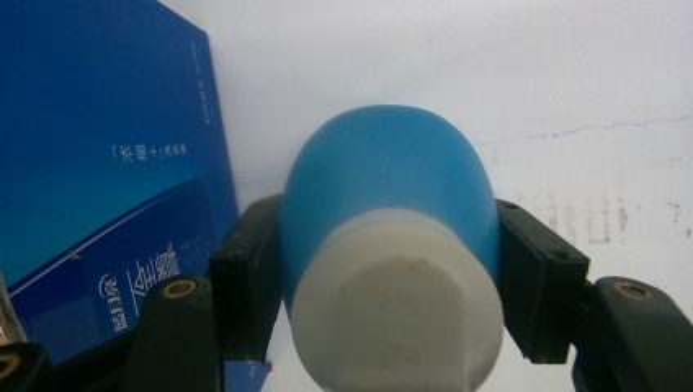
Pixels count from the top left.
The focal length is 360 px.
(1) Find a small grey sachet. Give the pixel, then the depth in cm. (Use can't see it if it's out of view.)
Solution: can't see it
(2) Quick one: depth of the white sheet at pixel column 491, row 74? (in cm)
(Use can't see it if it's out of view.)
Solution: 25
